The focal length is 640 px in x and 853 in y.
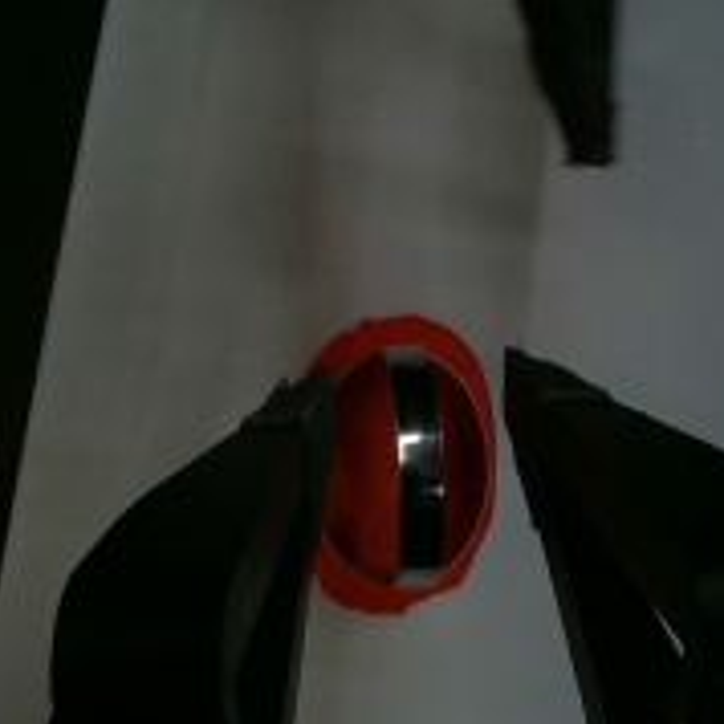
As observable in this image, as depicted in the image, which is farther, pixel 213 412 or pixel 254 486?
pixel 213 412

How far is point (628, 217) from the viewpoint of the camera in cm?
27.5

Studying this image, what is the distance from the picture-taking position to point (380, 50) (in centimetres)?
28.1

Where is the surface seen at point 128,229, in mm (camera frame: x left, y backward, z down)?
(97, -266, -41)

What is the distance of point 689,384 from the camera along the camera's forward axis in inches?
10.46

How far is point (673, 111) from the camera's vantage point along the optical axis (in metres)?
0.284

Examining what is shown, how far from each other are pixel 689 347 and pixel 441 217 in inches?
4.51

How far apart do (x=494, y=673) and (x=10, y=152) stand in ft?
0.834

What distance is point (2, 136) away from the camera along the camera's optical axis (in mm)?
269

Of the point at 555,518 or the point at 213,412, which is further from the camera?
the point at 213,412

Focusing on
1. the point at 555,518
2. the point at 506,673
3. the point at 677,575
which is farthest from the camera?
the point at 506,673

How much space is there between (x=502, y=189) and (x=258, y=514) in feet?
0.706

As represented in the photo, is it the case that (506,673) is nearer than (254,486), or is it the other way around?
(254,486)

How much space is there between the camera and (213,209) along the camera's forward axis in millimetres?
269

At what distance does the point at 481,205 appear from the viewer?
0.898 feet

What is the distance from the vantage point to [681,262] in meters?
0.273

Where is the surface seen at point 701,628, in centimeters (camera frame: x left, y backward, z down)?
(-3.8, -7.1, 2.2)

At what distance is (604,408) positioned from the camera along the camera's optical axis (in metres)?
0.108

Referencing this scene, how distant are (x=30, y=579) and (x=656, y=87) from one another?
0.308 metres

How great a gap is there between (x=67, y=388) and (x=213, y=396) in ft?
0.190

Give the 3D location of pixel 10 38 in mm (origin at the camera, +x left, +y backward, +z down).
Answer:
(154, -275, -106)

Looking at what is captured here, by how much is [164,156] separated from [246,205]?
3.9cm

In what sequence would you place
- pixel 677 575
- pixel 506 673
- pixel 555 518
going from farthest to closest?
pixel 506 673, pixel 555 518, pixel 677 575
